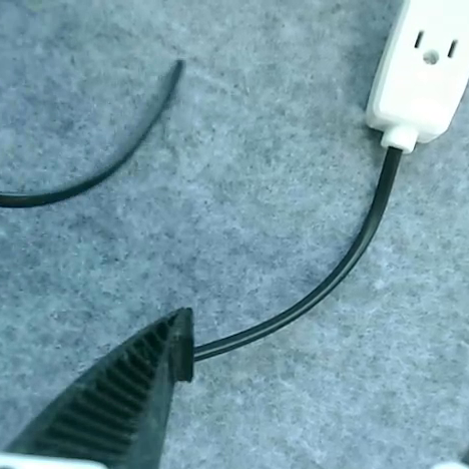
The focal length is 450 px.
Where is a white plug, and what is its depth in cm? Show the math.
Location: (433, 45)
Endpoints: (383, 57), (466, 85)
Span in the image = sqrt((466 - 383)^2 + (85 - 57)^2) = 88 px
True span ≈ 3.0 cm
Distance from the camera = focal length * true span / span in the image = 450 * 3.0 / 88 = 15.3 cm
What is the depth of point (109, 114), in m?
0.165
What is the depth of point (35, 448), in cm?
7.9
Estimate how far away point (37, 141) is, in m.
0.161
